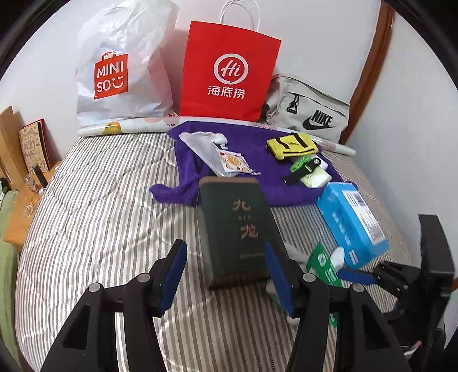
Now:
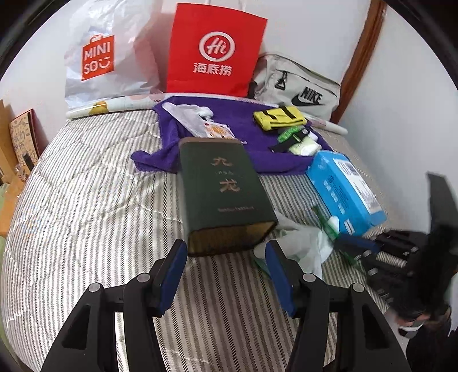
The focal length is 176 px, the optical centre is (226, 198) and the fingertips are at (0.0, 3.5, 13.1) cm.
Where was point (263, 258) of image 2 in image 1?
[275, 291]
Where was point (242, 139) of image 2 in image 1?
[256, 170]
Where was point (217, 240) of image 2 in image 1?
[235, 278]
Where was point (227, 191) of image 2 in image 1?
[247, 238]
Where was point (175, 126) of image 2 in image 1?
[192, 157]
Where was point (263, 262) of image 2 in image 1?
[275, 295]
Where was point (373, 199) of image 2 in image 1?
[377, 229]
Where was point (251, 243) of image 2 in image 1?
[265, 277]
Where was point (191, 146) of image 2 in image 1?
[212, 188]
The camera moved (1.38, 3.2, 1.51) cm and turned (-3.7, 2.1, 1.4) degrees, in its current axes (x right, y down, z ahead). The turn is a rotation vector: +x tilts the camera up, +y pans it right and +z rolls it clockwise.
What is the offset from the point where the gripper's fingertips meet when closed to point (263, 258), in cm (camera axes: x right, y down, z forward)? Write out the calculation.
Match in image 1: (275, 291)
Lens distortion: too large to triangulate
Depth by eye ≈ 16.6 cm
Right of the camera ≈ 3.7 cm
Down from the camera ≈ 6.0 cm
Offset = (right, down, depth) − fingertips = (3.7, 6.0, 16.6) − (0.0, 3.5, 13.1) = (3.7, 2.5, 3.5) cm
Would closing now pinch that exact spot? no
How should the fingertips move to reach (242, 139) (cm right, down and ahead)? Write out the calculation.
Match in image 1: (256, 170)
Lens distortion: too large to triangulate
Depth by eye ≈ 31.6 cm
Right of the camera ≈ 3.0 cm
Down from the camera ≈ -11.0 cm
Offset = (right, down, depth) − fingertips = (3.0, -11.0, 31.6) − (0.0, 3.5, 13.1) = (3.0, -14.5, 18.5) cm
Would closing now pinch that exact spot? no
